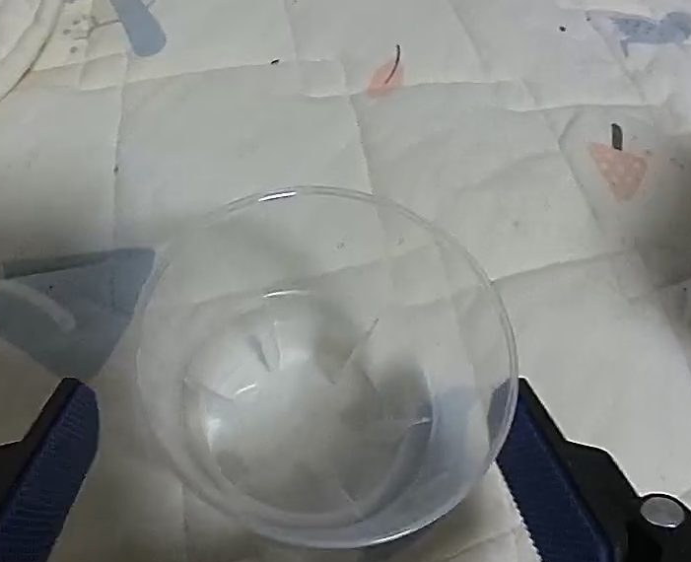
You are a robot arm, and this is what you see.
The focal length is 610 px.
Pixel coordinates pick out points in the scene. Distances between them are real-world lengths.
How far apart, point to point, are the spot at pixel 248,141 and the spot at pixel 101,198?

Approx. 4.7 centimetres.

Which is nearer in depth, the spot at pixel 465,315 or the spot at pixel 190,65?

The spot at pixel 465,315.

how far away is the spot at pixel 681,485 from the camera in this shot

Approx. 14.8 centimetres.

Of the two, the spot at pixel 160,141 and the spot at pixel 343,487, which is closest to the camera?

The spot at pixel 343,487.

